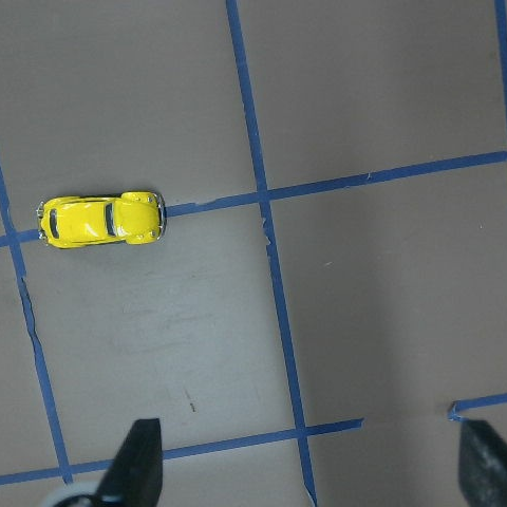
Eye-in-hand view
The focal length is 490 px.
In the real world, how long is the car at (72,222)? ~11.3 centimetres
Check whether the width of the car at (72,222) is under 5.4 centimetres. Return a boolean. true
